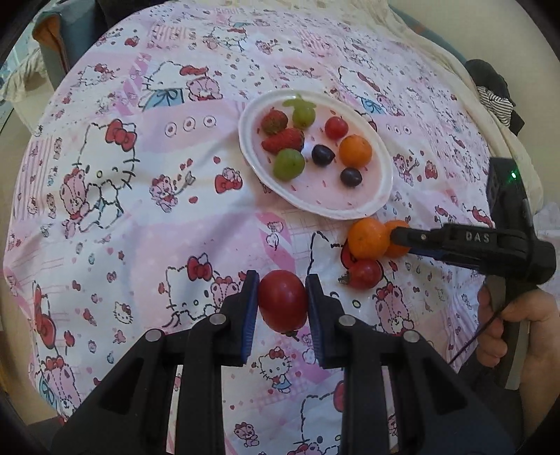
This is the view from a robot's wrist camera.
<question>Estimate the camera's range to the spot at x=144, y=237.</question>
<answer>0.152 m</answer>
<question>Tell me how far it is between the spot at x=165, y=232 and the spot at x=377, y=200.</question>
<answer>0.220 m</answer>
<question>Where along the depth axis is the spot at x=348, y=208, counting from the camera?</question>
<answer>0.223 m</answer>
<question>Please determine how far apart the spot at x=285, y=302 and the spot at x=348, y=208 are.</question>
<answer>0.149 m</answer>
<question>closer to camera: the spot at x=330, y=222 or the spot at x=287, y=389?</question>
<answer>the spot at x=287, y=389</answer>
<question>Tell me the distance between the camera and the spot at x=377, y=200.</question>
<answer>0.228 m</answer>
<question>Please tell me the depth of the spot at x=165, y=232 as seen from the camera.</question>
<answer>0.160 m</answer>
